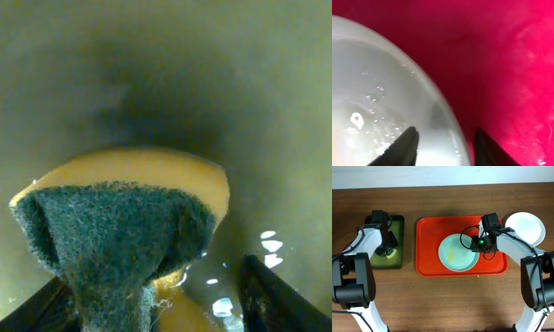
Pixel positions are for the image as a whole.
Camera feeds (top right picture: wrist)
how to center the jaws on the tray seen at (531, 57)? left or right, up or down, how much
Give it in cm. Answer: right 4.1, then up 4.4
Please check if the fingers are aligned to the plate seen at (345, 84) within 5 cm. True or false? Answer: false
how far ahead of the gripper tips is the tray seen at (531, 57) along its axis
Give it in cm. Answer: 0.5
